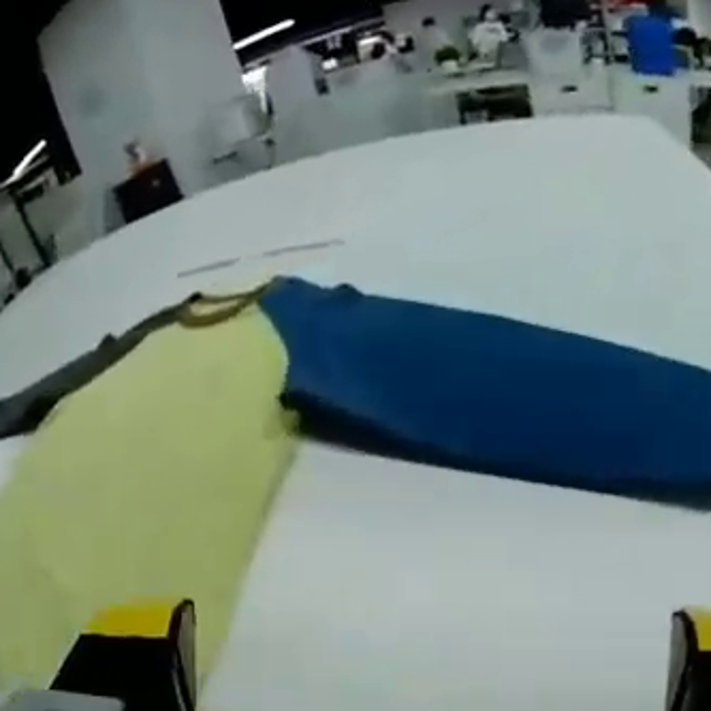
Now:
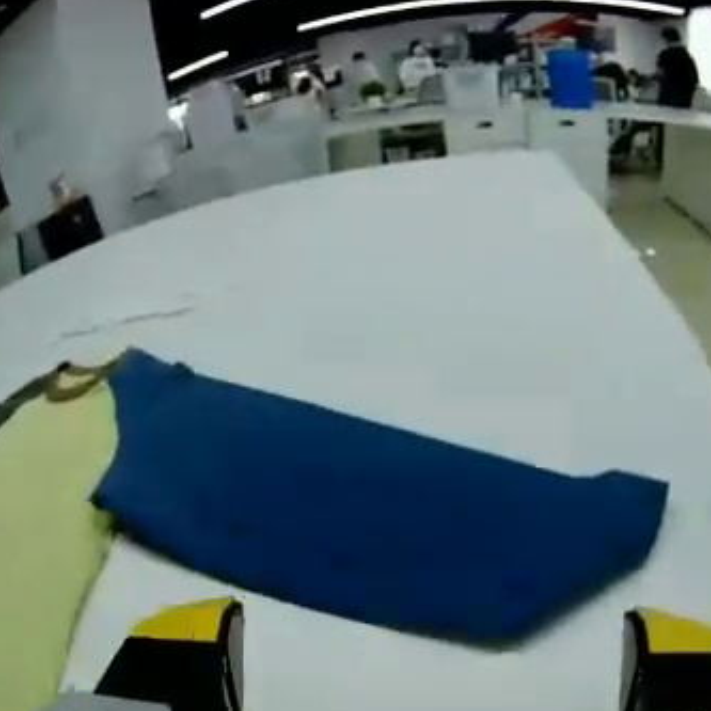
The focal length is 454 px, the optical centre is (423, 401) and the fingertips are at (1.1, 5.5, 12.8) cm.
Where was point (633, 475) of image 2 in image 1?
out of view
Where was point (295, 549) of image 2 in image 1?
[504, 434]
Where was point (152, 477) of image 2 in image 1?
[341, 379]
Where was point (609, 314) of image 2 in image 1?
out of view
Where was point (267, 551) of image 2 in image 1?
[476, 439]
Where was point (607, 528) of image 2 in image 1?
out of view
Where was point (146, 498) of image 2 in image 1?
[340, 396]
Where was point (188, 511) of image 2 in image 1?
[388, 407]
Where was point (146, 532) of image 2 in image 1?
[344, 426]
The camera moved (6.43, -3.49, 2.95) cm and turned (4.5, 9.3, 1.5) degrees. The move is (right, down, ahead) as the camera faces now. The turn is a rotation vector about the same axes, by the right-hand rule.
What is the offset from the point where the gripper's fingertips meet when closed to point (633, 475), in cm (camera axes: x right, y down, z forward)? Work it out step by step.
Same point in image 1: out of view, so can't triangulate
Depth ≈ 19.3 cm
Right of the camera ≈ 9.7 cm
Down from the camera ≈ 3.4 cm
Offset = (right, down, depth) − fingertips = (9.7, 3.4, 19.3) − (1.1, 5.5, 12.8) = (8.6, -2.1, 6.5) cm
Would closing now pinch that exact spot? no
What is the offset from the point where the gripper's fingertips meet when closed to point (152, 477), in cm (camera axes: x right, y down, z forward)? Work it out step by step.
Same point in image 1: (341, 379)
Lens distortion: too large to triangulate
Depth ≈ 23.1 cm
Right of the camera ≈ -16.0 cm
Down from the camera ≈ 4.5 cm
Offset = (right, down, depth) − fingertips = (-16.0, 4.5, 23.1) − (1.1, 5.5, 12.8) = (-17.1, -1.0, 10.3) cm
Would closing now pinch that exact spot? no
